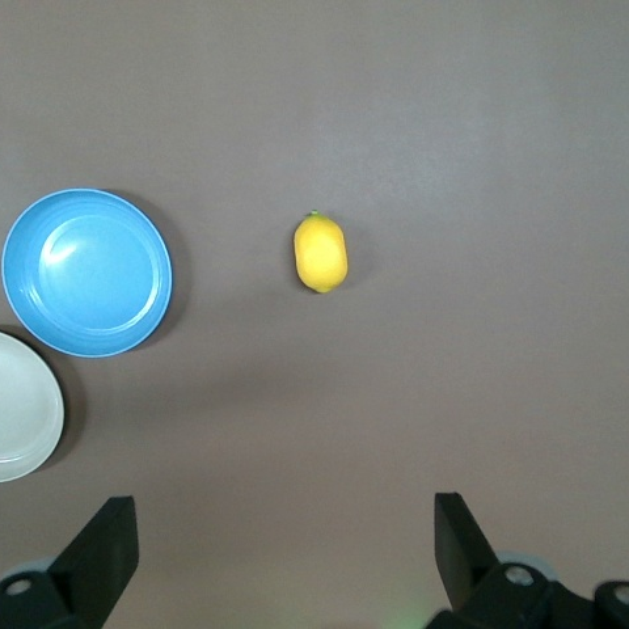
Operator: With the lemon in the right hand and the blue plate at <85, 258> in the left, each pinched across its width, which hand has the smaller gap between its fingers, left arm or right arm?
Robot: right arm
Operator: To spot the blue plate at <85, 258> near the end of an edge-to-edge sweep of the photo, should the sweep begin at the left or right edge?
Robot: right
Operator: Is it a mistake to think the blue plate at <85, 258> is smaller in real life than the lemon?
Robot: yes
